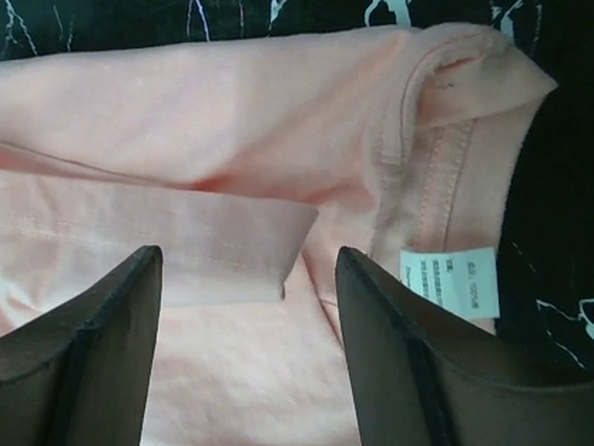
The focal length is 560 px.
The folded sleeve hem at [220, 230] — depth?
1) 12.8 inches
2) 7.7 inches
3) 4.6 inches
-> 2
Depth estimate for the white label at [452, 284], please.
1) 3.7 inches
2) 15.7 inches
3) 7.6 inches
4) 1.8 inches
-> 3
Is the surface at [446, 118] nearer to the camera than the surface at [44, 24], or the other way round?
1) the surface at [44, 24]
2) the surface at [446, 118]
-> 2
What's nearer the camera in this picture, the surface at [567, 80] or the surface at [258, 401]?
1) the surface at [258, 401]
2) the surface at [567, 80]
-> 2
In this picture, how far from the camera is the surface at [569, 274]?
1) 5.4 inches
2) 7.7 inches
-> 2
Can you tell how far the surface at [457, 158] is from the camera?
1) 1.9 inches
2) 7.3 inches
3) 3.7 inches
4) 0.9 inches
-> 2
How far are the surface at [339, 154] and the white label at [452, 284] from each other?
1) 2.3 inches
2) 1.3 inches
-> 1
